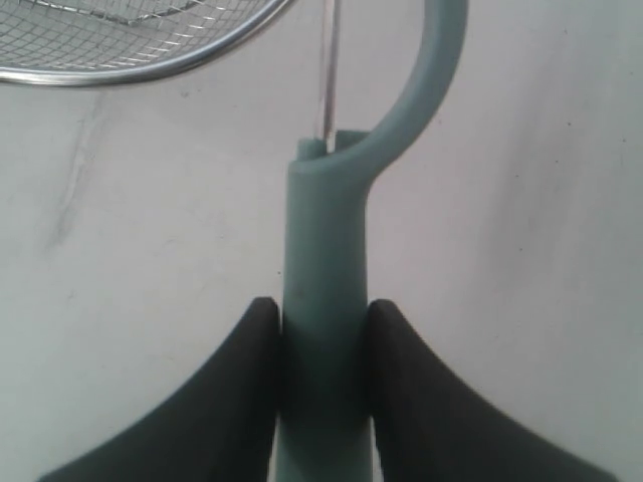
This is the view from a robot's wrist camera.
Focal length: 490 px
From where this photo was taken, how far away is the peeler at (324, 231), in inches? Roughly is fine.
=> Looks like 4 inches.
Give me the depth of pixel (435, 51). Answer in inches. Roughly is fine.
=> Close to 4 inches.
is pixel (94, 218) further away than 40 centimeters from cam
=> No.
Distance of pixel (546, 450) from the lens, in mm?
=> Around 62 millimeters.
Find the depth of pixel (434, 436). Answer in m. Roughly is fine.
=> Looks like 0.07 meters.
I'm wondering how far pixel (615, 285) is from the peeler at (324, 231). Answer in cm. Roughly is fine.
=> ~20 centimeters
